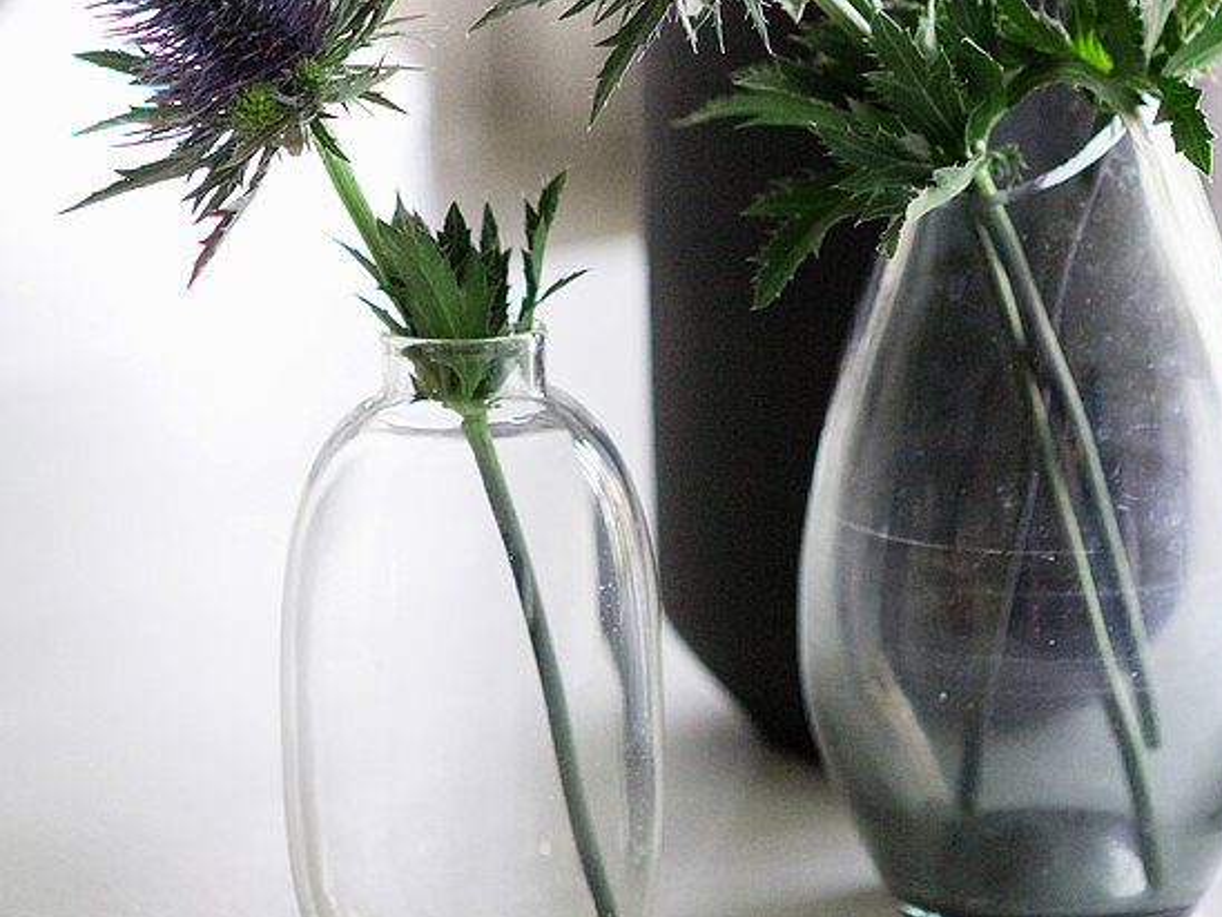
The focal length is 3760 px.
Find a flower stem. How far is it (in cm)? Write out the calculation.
Pixel: (1071, 529)
Endpoints: (993, 199), (1153, 891)
Size in pixels = sqrt((1153 - 993)^2 + (891 - 199)^2) = 710 px
Physical size: about 15.0 cm
Depth = focal length * physical size / size in pixels = 3760 * 15.0 / 710 = 79.4 cm
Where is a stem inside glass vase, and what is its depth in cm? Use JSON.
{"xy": [542, 668], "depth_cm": 77.4}
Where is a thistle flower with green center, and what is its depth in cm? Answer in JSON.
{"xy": [282, 92], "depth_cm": 73.3}
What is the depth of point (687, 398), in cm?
94.3
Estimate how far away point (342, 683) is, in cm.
77.7
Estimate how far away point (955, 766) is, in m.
0.80
